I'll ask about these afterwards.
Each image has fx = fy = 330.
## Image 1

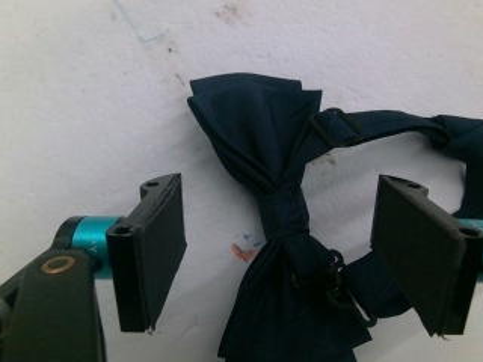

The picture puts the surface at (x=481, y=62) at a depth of 5.9 inches.
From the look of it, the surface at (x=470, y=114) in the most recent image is 5.7 inches from the camera.
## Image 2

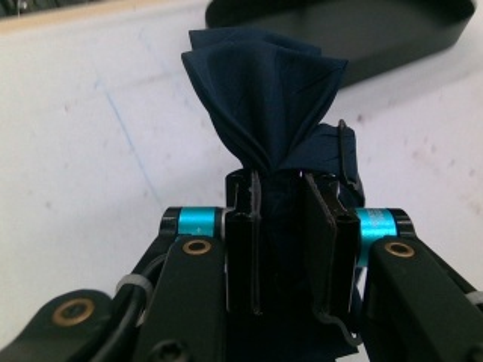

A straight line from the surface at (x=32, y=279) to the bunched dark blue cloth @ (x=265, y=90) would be 6.6 inches long.
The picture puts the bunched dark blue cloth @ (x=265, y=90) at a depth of 3.4 inches.
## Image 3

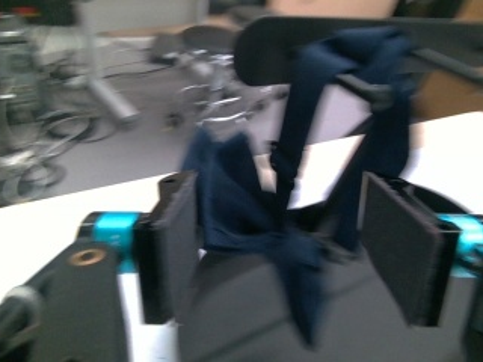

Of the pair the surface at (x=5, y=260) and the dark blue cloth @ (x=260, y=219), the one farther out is the surface at (x=5, y=260).
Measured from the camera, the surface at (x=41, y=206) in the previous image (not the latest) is 8.1 inches away.
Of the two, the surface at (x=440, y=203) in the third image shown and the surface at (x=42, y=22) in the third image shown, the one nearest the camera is the surface at (x=440, y=203) in the third image shown.
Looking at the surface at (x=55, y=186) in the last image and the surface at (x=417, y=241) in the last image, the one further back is the surface at (x=55, y=186) in the last image.
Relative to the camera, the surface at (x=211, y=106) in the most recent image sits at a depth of 68.1 inches.
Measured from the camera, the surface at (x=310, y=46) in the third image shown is 4.8 inches away.
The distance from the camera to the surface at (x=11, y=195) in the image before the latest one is 8.2 inches.
